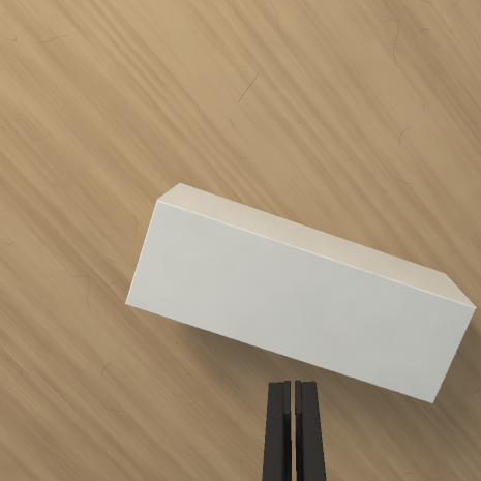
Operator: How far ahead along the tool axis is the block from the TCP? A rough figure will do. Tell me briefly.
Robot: 0.08 metres along the approach axis.
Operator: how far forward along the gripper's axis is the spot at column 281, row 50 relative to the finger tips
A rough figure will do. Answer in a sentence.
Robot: I'd say 0.13 metres.
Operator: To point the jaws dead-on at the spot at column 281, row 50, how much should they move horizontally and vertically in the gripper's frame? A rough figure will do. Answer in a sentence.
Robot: Adjust 0.00 metres to the left and 0.11 metres up.
